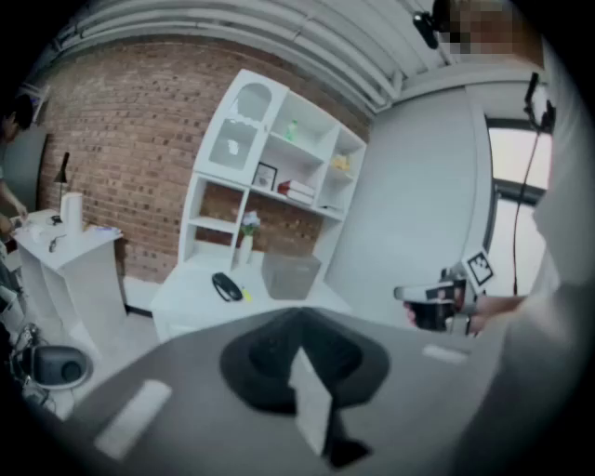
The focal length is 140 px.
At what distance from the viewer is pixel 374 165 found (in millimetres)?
1245

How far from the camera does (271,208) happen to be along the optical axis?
3.545 feet

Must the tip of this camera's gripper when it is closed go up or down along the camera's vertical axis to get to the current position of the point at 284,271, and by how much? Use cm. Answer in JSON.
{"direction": "down", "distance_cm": 9.7}

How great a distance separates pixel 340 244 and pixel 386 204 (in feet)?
2.040

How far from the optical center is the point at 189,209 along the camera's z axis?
1.958ft

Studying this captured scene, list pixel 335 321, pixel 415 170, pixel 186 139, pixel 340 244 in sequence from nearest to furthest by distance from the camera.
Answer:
pixel 335 321 < pixel 186 139 < pixel 415 170 < pixel 340 244

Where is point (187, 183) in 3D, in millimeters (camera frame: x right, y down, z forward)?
(-778, -391, 785)

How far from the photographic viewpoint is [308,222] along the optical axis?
1255 mm

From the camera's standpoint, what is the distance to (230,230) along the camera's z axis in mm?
719

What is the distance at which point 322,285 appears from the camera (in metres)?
1.010

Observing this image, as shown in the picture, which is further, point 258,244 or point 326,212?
point 258,244

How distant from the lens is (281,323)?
0.271ft

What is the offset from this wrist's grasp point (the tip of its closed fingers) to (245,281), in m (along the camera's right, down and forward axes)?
(-0.310, 0.185, 0.640)

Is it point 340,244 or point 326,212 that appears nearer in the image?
point 326,212

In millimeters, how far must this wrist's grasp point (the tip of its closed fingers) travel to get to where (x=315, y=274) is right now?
621

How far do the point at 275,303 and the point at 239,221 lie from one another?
470 millimetres

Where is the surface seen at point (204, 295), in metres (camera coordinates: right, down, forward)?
(-0.408, 0.242, 0.518)

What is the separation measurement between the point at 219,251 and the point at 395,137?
187.7 centimetres

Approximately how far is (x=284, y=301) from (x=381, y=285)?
80.9 centimetres

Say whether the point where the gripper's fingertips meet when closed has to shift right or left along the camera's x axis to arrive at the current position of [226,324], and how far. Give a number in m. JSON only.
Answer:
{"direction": "left", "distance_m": 0.050}

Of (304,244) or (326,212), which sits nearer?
(326,212)

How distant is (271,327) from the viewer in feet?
0.246

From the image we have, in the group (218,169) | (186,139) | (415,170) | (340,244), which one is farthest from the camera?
(340,244)

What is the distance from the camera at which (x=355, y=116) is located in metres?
1.154

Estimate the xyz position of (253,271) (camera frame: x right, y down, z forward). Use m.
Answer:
(-0.302, 0.216, 0.889)

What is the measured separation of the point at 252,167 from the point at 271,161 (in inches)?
12.76

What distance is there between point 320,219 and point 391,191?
70.0 cm
